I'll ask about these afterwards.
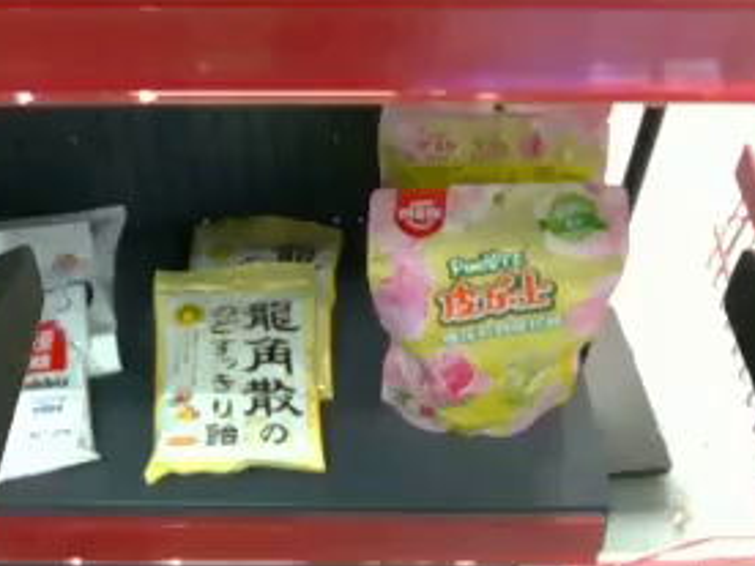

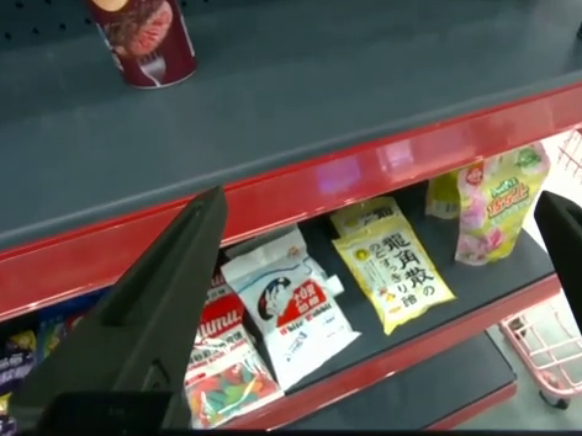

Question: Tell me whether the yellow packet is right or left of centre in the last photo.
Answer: Right.

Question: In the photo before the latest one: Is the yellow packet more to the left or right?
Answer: Left.

